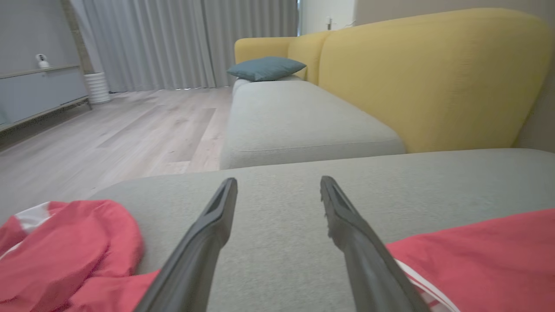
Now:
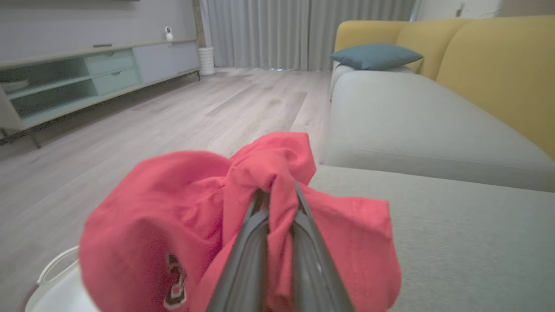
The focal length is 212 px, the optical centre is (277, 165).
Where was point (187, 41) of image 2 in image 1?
[68, 68]
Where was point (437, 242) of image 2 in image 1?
[268, 216]
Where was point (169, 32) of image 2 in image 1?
[42, 60]
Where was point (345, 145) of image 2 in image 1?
[227, 150]
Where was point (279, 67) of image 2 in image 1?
[186, 87]
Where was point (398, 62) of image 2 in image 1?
[286, 72]
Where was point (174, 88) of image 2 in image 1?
[58, 122]
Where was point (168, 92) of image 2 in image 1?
[49, 127]
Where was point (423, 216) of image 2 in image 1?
[264, 196]
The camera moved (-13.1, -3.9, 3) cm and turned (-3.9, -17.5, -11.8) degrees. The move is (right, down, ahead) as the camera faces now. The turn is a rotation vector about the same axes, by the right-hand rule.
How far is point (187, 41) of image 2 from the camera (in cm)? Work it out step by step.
In image 1: (68, 68)
Lens distortion: too large to triangulate
Depth by eye ≈ 248.3 cm
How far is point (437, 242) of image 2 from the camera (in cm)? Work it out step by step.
In image 1: (268, 216)
Lens distortion: small
With the camera's turn undone = (268, 216) rotated by (3.9, 17.5, 11.8) degrees = (324, 206)
Parallax in x = 324 - 437 = -113 px
Pixels from centre = 324 - 277 = 47 px
Depth = (focal length · move right - pixels from centre · move ahead) / parallax = (212 · (-13.1) - 47 · 3) / (-113) = (-2777.2 - 141) / (-113) = -2918.2 / (-113) = 25.8 cm
